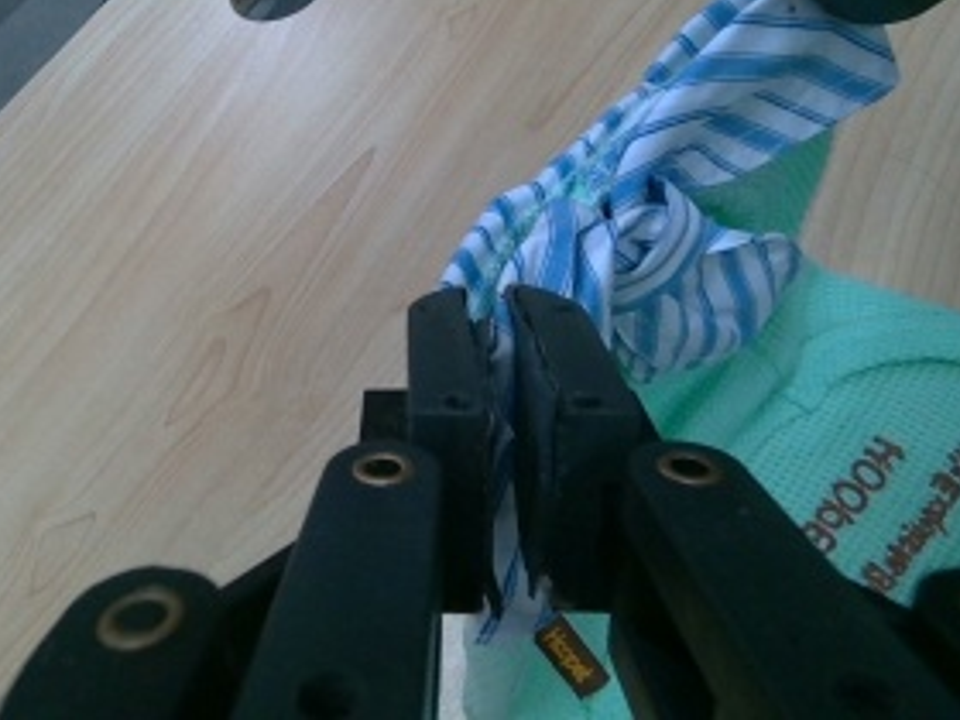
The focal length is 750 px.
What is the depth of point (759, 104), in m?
0.121
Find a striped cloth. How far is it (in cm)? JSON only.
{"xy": [601, 234], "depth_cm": 10.7}
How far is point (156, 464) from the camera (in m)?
0.252
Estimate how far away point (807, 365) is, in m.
0.214
